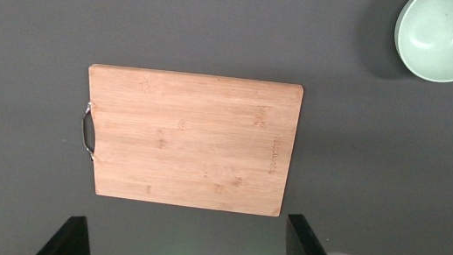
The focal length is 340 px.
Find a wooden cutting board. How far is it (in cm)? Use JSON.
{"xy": [184, 139], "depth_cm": 55.4}
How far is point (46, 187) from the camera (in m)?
0.625
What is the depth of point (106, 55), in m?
0.526
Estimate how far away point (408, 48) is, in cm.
46.6
